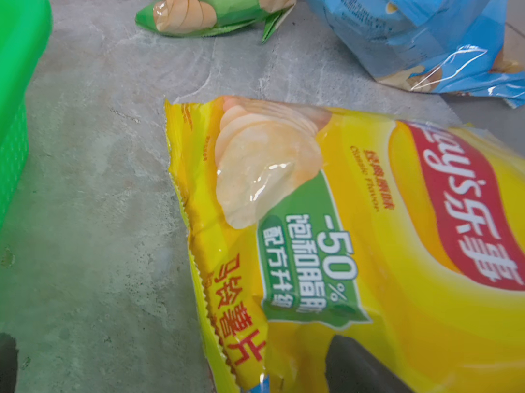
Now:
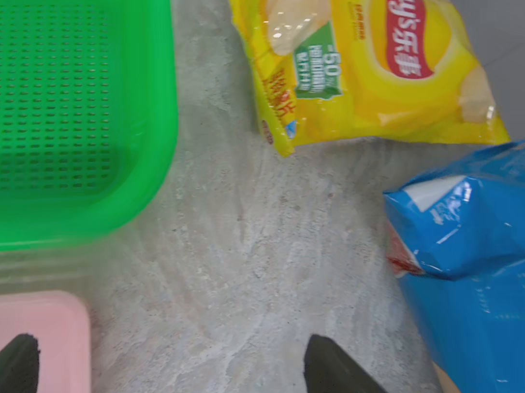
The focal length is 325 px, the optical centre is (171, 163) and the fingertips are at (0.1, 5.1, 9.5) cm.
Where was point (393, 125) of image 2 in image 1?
out of view
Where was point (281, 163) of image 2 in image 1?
out of view
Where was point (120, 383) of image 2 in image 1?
out of view
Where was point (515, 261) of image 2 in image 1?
out of view
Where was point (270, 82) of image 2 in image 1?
[216, 281]
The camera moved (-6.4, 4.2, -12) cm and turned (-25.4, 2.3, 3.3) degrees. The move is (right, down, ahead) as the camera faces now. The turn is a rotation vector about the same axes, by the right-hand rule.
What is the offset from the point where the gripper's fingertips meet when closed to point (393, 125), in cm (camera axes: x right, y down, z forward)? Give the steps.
Same point in image 1: out of view, so can't triangulate
Depth: about 25.5 cm
Right of the camera: about 17.5 cm
Down from the camera: about -2.8 cm
From the fingertips = (right, down, depth) - fingertips = (17.5, -2.8, 25.5) - (0.1, 5.1, 9.5) = (17.4, -7.9, 16.0) cm
Between the fingers? no
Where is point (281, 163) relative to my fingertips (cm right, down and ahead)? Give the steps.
Same point in image 1: out of view, so can't triangulate
Depth: about 29.2 cm
Right of the camera = (x - centre x) * depth / focal length = (281 - 171) * 29.2 / 325 = 9.9 cm
Down from the camera = (y - centre y) * depth / focal length = (163 - 163) * 29.2 / 325 = 0.0 cm
From the fingertips = (right, down, depth) - fingertips = (9.9, 0.0, 29.2) - (0.1, 5.1, 9.5) = (9.8, -5.1, 19.7) cm
Between the fingers? no
